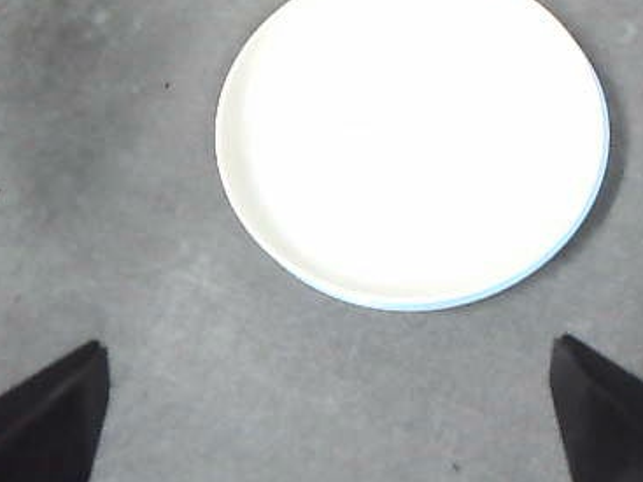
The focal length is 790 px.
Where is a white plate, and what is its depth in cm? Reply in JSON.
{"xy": [412, 134], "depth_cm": 44.5}
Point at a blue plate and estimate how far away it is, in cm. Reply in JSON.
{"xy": [598, 177], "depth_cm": 39.4}
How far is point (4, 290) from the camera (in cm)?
45.3
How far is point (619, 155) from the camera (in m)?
0.420
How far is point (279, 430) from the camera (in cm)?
38.9
